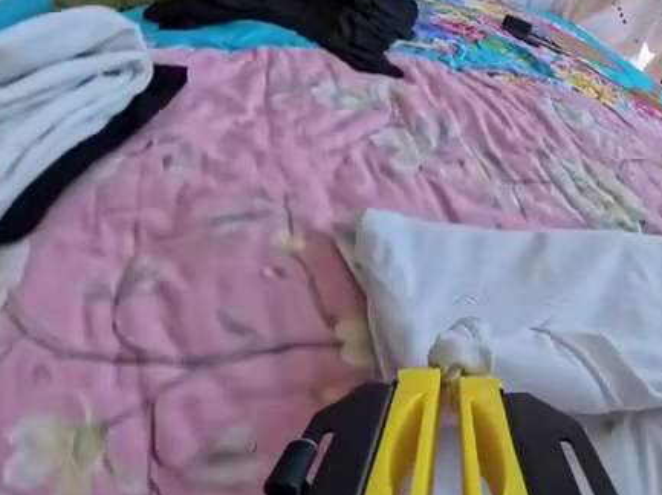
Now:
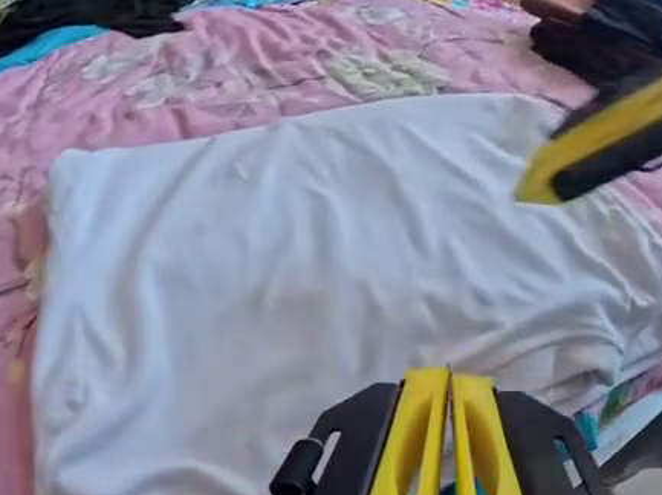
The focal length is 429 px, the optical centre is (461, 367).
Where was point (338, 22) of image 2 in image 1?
[546, 118]
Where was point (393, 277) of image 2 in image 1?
[656, 423]
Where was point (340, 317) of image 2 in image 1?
[628, 452]
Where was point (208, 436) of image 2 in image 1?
out of view
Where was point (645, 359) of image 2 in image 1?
out of view
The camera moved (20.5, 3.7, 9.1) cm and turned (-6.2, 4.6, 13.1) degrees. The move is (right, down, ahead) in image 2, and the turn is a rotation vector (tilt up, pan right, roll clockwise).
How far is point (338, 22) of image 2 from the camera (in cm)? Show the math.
In image 1: (546, 118)
Lens distortion: too large to triangulate
Estimated depth ≈ 61.0 cm
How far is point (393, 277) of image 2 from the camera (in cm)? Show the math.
In image 1: (656, 423)
Lens distortion: too large to triangulate
Estimated depth ≈ 30.5 cm
